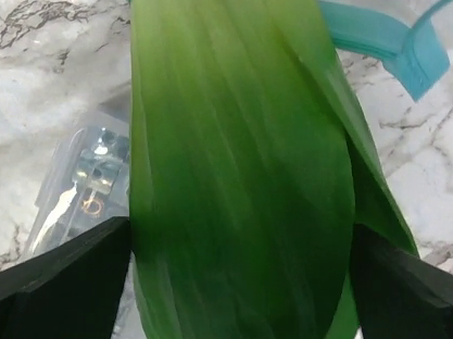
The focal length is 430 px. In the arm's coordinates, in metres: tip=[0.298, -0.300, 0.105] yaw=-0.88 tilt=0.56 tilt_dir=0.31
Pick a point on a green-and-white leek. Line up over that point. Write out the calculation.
Green-and-white leek: at (240, 197)
Spot straight below the gripper: (235, 234)
Gap right in the picture ≈ -0.003 m
Gap up in the picture ≈ 0.025 m
Picture right, in the arm's axes = (cos(yaw), sin(yaw)) = (cos(-0.88), sin(-0.88)) = (0.637, -0.771)
Picture up, in the arm's axes = (-sin(yaw), cos(yaw)) = (0.771, 0.637)
Move = gap right · picture right + gap up · picture up = -0.003 · (0.637, -0.771) + 0.025 · (0.771, 0.637) = (0.017, 0.018) m
New position = tip + move = (0.298, -0.300) + (0.017, 0.018) = (0.315, -0.282) m
Distance to move = √(0.017² + 0.018²) = 0.025 m
Lined up already (within 0.02 m)? 0.025 ≥ 0.02, so no
